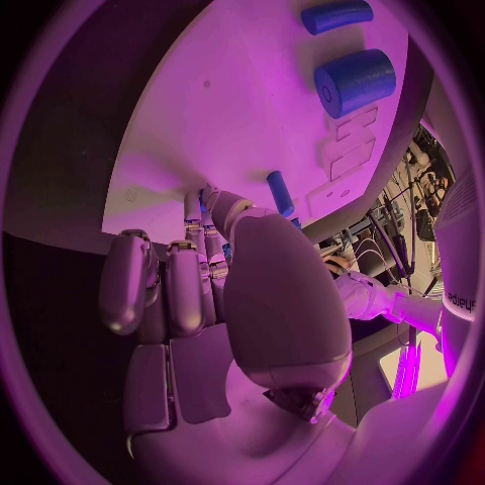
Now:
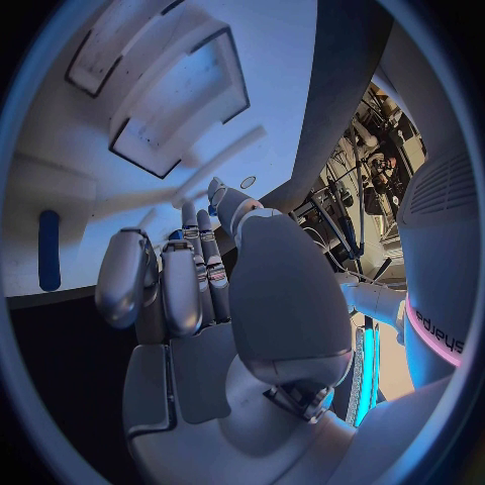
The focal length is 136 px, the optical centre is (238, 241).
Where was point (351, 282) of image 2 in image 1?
[402, 293]
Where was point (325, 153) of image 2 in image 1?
[386, 176]
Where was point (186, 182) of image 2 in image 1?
[320, 186]
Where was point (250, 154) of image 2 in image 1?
[351, 176]
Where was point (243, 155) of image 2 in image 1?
[349, 177]
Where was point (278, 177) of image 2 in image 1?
[356, 193]
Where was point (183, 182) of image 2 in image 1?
[320, 186]
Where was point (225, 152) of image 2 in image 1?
[344, 174]
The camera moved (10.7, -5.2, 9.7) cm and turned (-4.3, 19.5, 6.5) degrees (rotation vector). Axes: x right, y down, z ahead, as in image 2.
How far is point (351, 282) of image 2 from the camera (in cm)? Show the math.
Match in image 1: (402, 293)
Lens distortion: too large to triangulate
Depth by eye ≈ 37.8 cm
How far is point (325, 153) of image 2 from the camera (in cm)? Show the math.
Match in image 1: (386, 176)
Lens distortion: too large to triangulate
Depth by eye ≈ 23.2 cm
